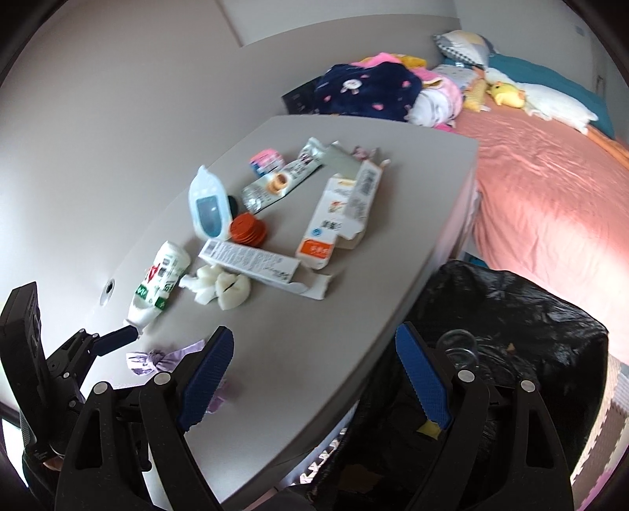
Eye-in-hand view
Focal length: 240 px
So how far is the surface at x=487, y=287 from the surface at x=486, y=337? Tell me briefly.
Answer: Straight-line distance, the surface at x=487, y=287 to the surface at x=486, y=337: 6 inches.
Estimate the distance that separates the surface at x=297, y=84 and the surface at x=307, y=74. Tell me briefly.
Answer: As the crow flies, the surface at x=297, y=84 to the surface at x=307, y=74 is 2 inches.
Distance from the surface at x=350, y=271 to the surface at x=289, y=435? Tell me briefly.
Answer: distance from the surface at x=289, y=435 to the surface at x=350, y=271 is roughly 6 inches
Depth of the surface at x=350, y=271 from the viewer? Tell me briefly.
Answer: The surface at x=350, y=271 sits 9 inches from the camera.
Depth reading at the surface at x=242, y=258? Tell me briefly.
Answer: Along the camera's viewing axis, the surface at x=242, y=258 is 10 inches out.
